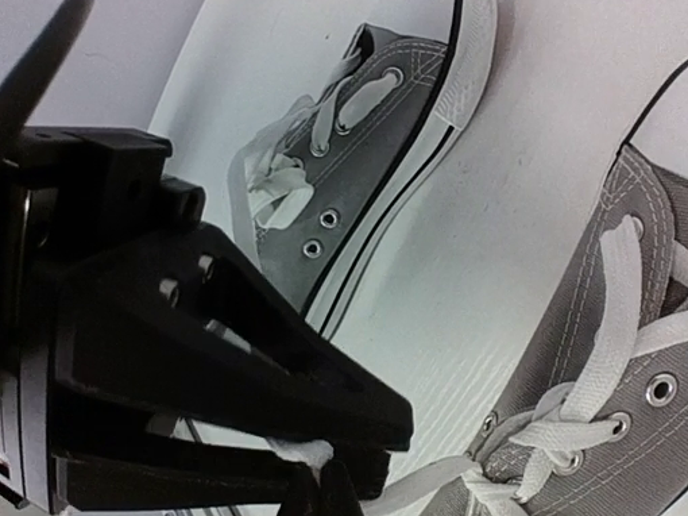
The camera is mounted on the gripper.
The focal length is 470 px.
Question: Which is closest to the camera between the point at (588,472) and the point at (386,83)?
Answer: point at (588,472)

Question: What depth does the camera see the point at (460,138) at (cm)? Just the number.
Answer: 22.5

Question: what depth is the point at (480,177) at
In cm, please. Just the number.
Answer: 21.3

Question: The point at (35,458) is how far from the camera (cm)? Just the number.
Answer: 8.5

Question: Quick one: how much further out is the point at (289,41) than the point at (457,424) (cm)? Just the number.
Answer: 16.2

